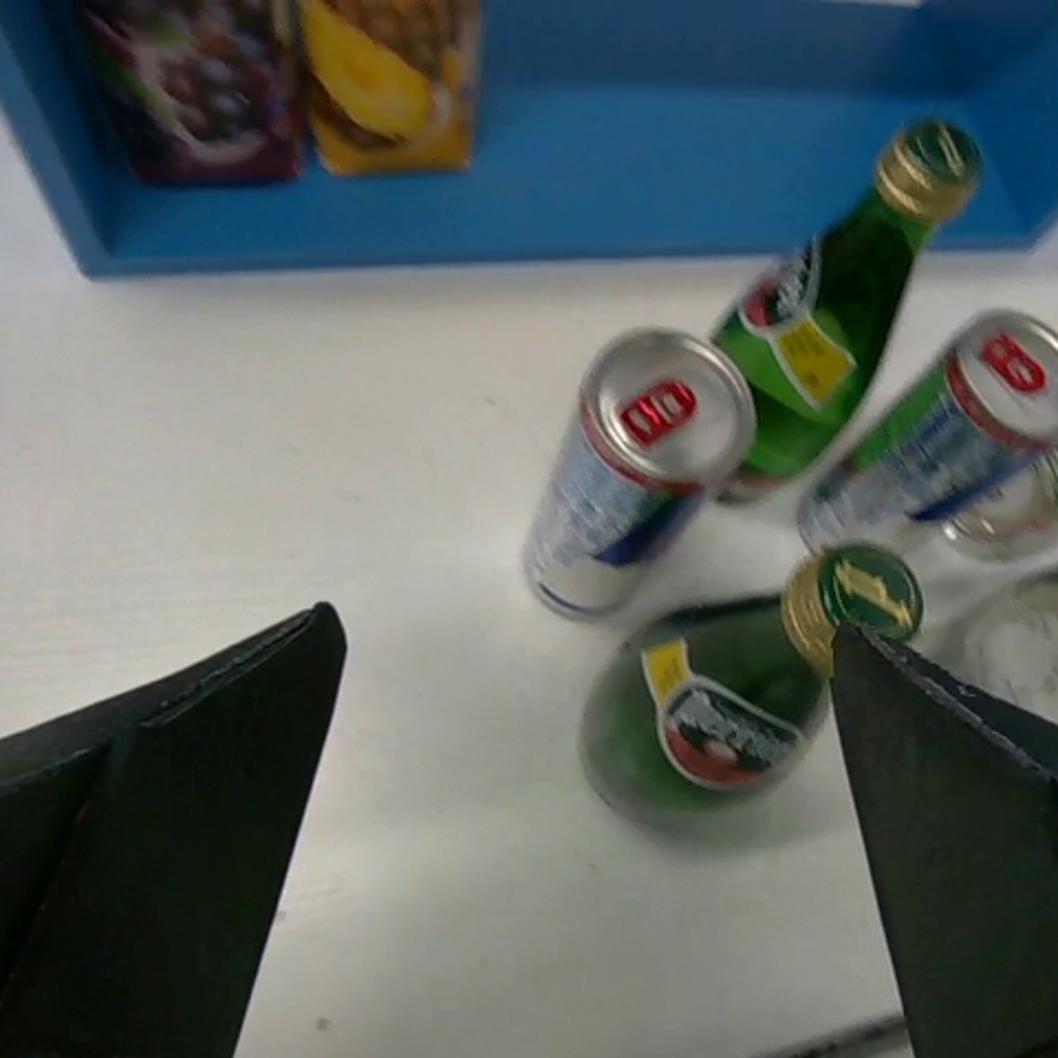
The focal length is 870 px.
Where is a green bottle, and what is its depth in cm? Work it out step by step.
Location: (805, 331)
Endpoints: (778, 266), (885, 348)
Apparent span = sqrt((885 - 778)**2 + (348 - 266)**2) = 135 px
Actual span ~ 4.7 cm
Depth = focal length * actual span / apparent span = 870 * 4.7 / 135 = 30.3 cm
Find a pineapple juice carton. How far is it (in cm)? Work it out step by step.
Location: (393, 65)
Endpoints: (309, 88), (474, 88)
Apparent span = 474 - 309 = 165 px
Actual span ~ 7.1 cm
Depth = focal length * actual span / apparent span = 870 * 7.1 / 165 = 37.4 cm
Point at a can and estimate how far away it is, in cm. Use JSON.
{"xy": [662, 424], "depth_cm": 25.1}
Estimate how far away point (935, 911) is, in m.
0.102
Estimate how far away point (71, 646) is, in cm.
31.3
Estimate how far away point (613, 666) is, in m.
0.282
